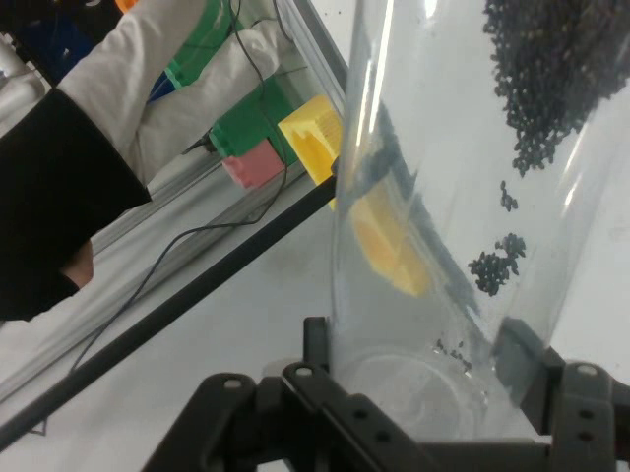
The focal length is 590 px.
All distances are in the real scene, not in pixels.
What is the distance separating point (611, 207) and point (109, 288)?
230.8cm

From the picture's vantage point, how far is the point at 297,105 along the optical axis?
232.0 cm

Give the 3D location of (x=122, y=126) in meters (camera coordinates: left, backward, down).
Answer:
(0.566, -1.762, -0.324)

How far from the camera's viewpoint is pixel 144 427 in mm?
1367

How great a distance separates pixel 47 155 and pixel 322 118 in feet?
3.628

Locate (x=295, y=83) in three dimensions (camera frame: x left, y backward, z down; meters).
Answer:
(0.071, -2.213, -0.570)

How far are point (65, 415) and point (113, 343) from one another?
1.237 m

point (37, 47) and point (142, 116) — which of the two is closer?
point (142, 116)

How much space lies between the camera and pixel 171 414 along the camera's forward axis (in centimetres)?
135.2

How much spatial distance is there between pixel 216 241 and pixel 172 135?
488 mm

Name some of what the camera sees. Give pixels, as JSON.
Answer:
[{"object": "jar", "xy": [443, 197]}]

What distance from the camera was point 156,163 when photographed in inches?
73.62

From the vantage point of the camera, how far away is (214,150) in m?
3.694

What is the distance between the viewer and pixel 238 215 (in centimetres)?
231.8

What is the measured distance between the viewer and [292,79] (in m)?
2.205

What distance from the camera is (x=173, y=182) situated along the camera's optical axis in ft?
11.312

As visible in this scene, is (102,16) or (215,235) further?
(102,16)
